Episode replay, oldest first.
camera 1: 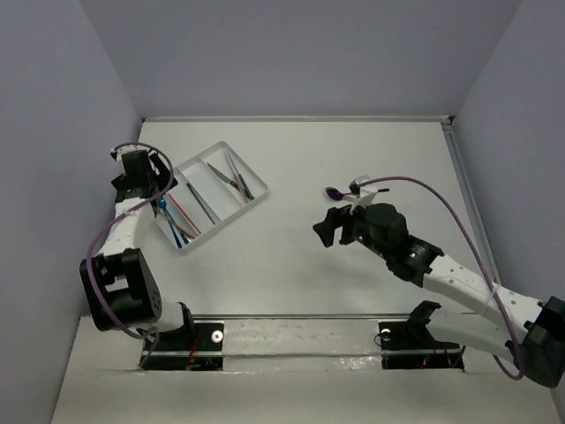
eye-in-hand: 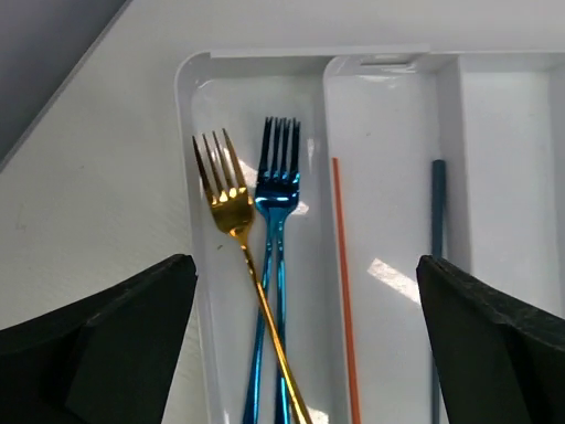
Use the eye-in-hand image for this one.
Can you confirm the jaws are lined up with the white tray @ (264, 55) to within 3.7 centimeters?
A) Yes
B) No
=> A) Yes
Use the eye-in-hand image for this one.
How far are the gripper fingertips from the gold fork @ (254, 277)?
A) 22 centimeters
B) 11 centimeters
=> B) 11 centimeters
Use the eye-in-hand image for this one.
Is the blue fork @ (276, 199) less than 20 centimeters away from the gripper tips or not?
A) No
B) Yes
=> B) Yes
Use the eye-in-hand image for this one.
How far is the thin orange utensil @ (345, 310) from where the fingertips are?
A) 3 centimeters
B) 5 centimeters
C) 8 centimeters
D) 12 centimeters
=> D) 12 centimeters
